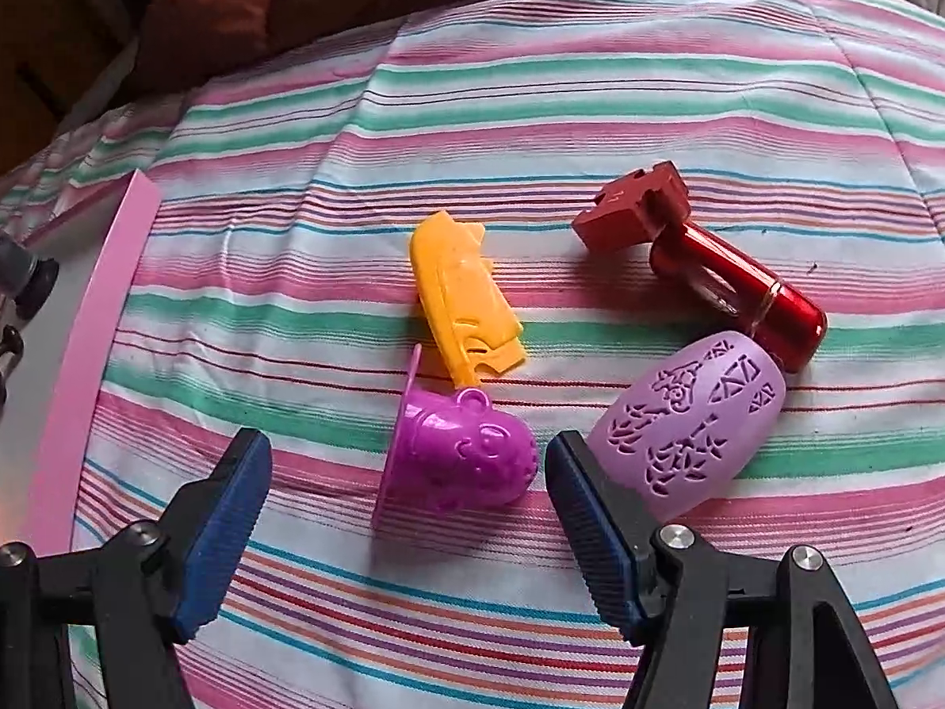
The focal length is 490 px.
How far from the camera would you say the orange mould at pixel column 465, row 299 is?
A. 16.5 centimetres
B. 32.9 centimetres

A.

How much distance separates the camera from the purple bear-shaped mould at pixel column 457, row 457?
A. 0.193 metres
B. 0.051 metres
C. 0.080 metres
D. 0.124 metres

D.

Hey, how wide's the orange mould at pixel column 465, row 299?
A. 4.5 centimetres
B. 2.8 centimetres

B.

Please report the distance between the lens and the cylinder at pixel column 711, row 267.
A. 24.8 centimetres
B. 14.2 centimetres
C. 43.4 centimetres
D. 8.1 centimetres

B.

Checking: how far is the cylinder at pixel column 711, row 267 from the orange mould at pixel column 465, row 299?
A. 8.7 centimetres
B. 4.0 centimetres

A.

